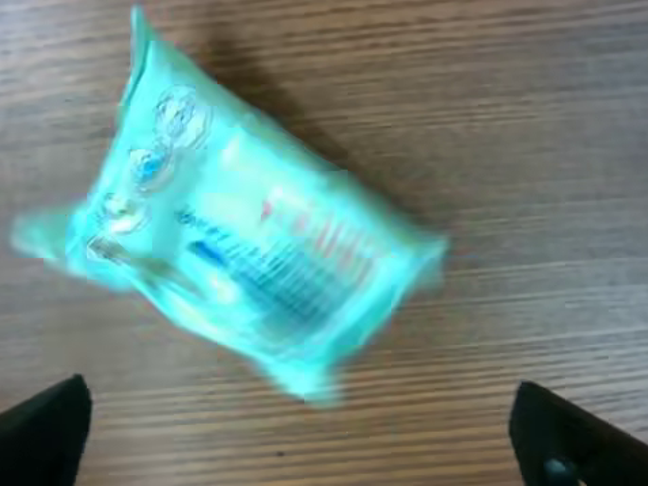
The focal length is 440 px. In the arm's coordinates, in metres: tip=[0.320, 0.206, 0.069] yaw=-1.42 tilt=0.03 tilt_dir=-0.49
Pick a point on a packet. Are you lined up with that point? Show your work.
Packet: at (242, 255)
Where the gripper would land: (297, 287)
Error right in the image ~ -0.017 m
Error up in the image ~ 0.011 m
Image right, in the arm's axes = (cos(yaw), sin(yaw)) = (cos(-1.42), sin(-1.42)) = (0.150, -0.989)
Image up, in the arm's axes = (-sin(yaw), cos(yaw)) = (0.989, 0.150)
Move = error right * image right + error up * image up = -0.017 * (0.150, -0.989) + 0.011 * (0.989, 0.150) = (0.008, 0.018) m
Target = tip + move = (0.320, 0.206) + (0.008, 0.018) = (0.328, 0.224) m
Length of the move = sqrt(0.008**2 + 0.018**2) = 0.01970 m
Lined up (within 0.02 m)? 0.01970 < 0.02, so yes
